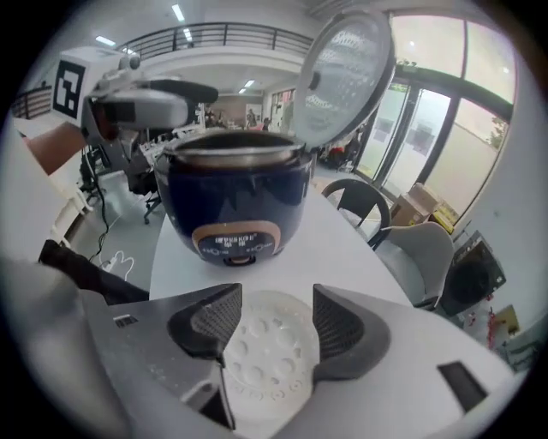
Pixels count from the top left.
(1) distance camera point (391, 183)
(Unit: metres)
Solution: Approx. 2.388 metres.
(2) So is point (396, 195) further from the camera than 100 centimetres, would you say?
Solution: Yes.
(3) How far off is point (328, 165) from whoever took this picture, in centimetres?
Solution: Approx. 355.2 centimetres.
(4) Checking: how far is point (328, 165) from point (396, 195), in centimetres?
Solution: Approx. 202.6 centimetres.
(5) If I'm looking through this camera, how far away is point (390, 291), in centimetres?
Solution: Approx. 25.9 centimetres.
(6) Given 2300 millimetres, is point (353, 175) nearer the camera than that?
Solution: No.
